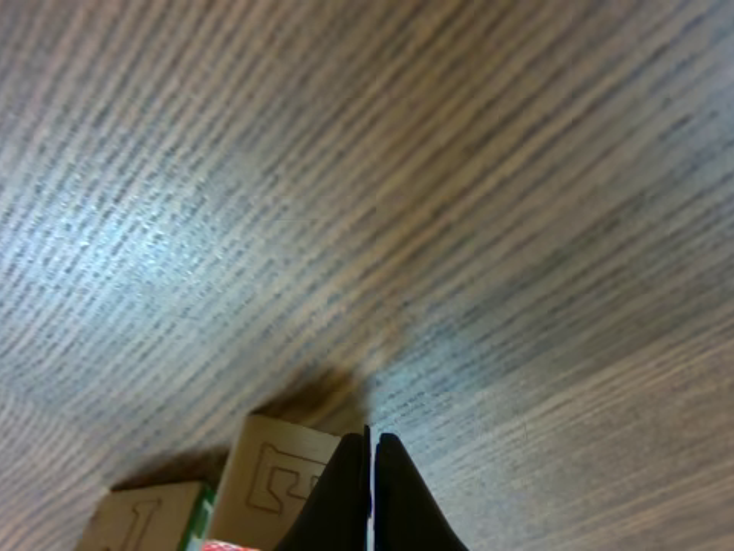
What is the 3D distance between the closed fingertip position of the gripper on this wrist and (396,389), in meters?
0.02

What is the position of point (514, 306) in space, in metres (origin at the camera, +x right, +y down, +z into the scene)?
(0.028, 0.006, 0.094)

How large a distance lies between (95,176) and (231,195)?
0.077 ft

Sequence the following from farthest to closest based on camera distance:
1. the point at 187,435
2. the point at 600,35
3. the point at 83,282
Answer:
the point at 187,435, the point at 83,282, the point at 600,35

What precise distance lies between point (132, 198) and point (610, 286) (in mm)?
87

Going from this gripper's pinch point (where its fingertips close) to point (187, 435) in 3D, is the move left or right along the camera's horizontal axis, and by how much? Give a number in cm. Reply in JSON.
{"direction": "left", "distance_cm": 4.4}

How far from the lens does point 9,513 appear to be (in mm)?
143

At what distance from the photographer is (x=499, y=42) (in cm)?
7.0

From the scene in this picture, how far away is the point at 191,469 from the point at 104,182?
77 millimetres

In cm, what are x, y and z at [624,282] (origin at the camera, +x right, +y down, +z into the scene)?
(4.7, 0.1, 9.0)

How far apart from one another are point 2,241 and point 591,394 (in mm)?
121

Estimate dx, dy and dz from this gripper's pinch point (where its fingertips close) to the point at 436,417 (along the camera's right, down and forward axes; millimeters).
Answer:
(15, -3, 17)

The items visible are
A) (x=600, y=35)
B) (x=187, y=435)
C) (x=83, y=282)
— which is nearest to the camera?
(x=600, y=35)

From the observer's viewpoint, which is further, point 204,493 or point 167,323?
point 204,493

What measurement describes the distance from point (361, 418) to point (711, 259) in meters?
0.08

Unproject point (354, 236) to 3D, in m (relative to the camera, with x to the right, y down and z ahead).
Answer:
(-0.002, -0.007, 0.088)

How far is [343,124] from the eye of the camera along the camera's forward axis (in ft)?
0.26

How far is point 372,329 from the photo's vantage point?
0.325ft

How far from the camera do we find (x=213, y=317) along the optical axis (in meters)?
0.10

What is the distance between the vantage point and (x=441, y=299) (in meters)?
0.09

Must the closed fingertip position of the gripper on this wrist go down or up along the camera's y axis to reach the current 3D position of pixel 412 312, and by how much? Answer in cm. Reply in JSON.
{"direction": "up", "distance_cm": 2.7}

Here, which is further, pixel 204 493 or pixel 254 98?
pixel 204 493

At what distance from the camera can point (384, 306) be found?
3.78 inches

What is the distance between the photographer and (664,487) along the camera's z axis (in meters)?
0.12

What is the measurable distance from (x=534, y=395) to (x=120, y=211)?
90 millimetres

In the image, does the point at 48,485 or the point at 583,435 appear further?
the point at 48,485

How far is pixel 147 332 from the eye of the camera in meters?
0.10
